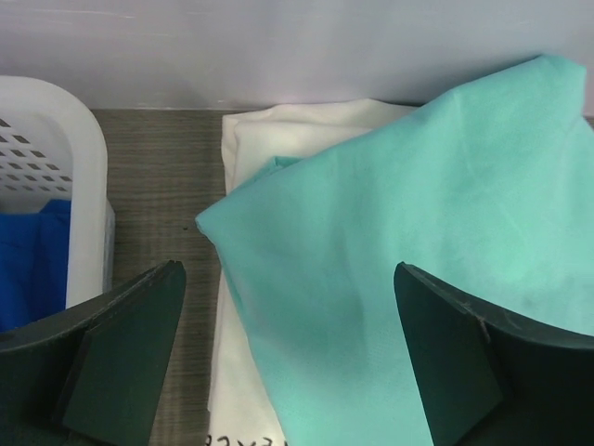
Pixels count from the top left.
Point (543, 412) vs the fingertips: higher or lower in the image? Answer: lower
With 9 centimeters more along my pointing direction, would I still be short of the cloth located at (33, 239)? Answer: no
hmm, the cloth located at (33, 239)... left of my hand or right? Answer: left
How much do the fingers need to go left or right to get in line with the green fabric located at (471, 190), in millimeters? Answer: 99 millimeters to the right
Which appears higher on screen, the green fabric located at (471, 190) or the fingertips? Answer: the green fabric located at (471, 190)
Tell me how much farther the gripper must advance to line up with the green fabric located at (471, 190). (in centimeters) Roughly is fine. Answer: 6 centimeters
